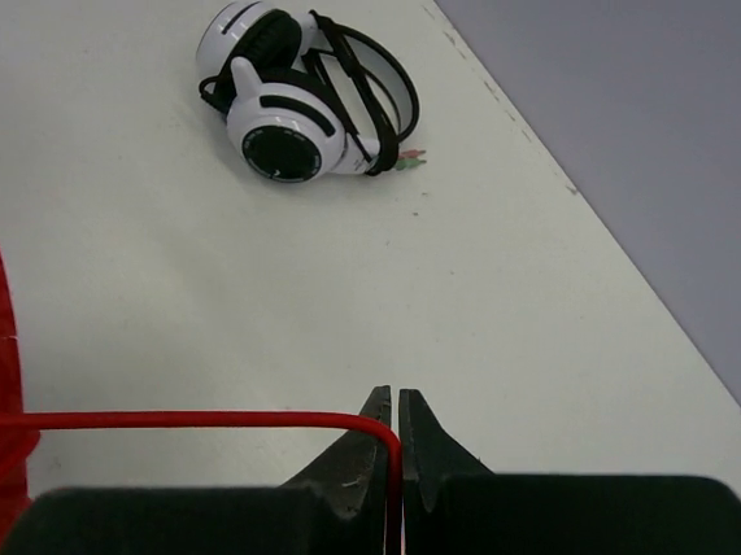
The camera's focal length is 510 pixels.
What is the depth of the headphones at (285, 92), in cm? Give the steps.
Real size ≈ 18.1 cm
Edge pixels: (197, 51), (398, 144)
Size in the image = √((398 − 197)² + (144 − 51)²) = 221 px
Distance = focal length × real size ÷ size in the image = 510 × 18.1 ÷ 221 = 41.8 cm
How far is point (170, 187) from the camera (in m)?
0.43
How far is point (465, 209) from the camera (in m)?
0.54
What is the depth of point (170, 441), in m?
0.39
